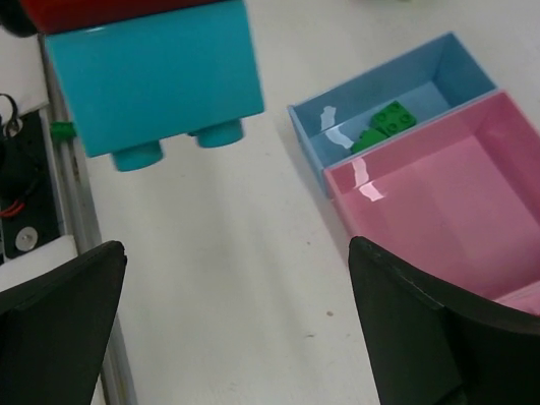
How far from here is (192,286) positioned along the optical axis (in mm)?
415

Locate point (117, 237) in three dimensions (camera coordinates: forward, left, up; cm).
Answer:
(45.0, 17.4, -4.0)

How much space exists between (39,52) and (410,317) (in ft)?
2.14

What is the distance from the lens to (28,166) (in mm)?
469

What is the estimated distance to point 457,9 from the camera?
0.46 metres

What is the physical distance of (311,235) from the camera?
0.41 metres

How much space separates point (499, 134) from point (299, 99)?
20.5cm

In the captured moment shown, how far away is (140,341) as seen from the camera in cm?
40.6

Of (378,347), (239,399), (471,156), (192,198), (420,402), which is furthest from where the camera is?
(192,198)

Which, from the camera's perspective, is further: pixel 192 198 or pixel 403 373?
pixel 192 198

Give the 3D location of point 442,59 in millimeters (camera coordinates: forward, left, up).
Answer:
(402, -171, 142)

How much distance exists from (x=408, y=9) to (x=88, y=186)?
1.432 feet

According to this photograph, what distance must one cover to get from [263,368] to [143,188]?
0.24 metres

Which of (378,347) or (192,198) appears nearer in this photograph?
(378,347)

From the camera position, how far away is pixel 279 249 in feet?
1.34

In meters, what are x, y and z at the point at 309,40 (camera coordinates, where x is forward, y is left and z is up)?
(0.486, -0.048, 0.197)

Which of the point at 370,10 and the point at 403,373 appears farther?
the point at 370,10

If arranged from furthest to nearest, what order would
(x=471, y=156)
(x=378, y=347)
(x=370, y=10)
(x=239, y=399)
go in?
(x=370, y=10) > (x=471, y=156) > (x=239, y=399) > (x=378, y=347)

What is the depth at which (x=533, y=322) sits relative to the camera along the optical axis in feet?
0.24

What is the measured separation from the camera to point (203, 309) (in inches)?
15.92

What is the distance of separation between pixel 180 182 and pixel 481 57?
35.4cm

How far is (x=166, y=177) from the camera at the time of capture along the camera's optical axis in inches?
18.25

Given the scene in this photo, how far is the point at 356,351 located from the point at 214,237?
17.9 centimetres
